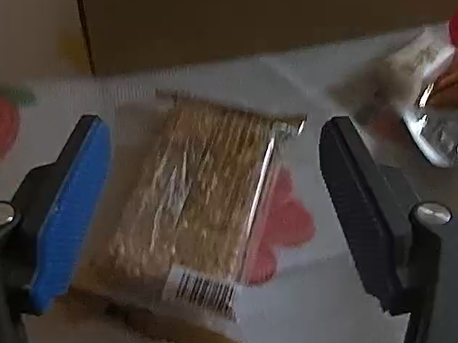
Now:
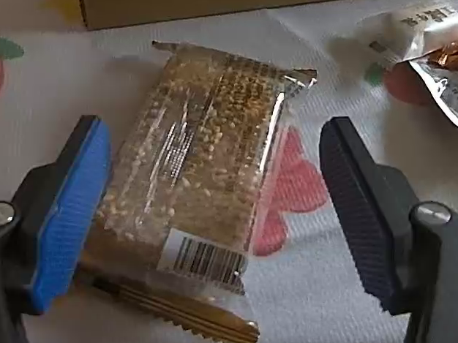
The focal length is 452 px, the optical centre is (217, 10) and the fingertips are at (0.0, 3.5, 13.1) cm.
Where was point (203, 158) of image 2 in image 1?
[201, 202]
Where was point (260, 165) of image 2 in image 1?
[251, 206]
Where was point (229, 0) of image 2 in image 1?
[226, 46]
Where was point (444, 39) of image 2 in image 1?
[428, 79]
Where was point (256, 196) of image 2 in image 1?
[248, 234]
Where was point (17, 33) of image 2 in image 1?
[30, 80]
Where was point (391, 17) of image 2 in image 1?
[378, 60]
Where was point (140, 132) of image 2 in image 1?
[144, 180]
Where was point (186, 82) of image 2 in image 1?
[185, 133]
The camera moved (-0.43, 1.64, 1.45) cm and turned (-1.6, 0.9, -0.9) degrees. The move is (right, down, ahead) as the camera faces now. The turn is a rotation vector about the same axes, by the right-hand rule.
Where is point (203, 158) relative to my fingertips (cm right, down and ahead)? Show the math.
Match in image 1: (201, 202)
Lens distortion: too large to triangulate
Depth ≈ 12.3 cm
Right of the camera ≈ -0.4 cm
Down from the camera ≈ 4.2 cm
Offset = (right, down, depth) - fingertips = (-0.4, 4.2, 12.3) - (0.0, 3.5, 13.1) = (-0.4, 0.7, -0.8) cm
Between the fingers? yes
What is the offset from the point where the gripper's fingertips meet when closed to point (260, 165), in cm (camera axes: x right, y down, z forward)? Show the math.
Match in image 1: (251, 206)
Lens distortion: too large to triangulate
Depth ≈ 12.3 cm
Right of the camera ≈ 1.2 cm
Down from the camera ≈ 4.4 cm
Offset = (right, down, depth) - fingertips = (1.2, 4.4, 12.3) - (0.0, 3.5, 13.1) = (1.2, 0.9, -0.8) cm
Between the fingers? yes
